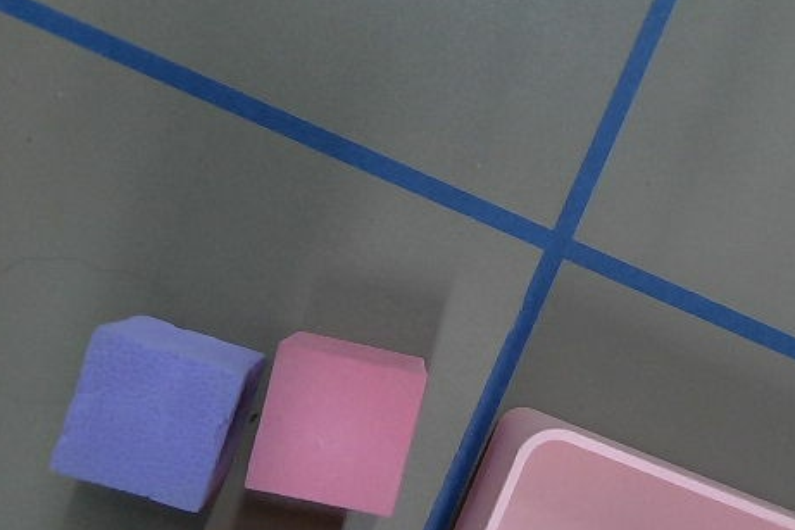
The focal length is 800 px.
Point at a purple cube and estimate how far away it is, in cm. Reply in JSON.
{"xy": [161, 401], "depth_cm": 30.6}
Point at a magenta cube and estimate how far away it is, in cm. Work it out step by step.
Pixel: (337, 423)
Opposite edges: (263, 407), (411, 441)
Span in the image = √((411 − 263)² + (441 − 407)²) = 152 px
True span ≈ 5.9 cm
Depth = focal length × true span / span in the image = 800 × 5.9 / 152 = 31.1 cm
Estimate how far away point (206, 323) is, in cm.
36.3
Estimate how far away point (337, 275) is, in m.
0.367
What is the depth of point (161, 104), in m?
0.353
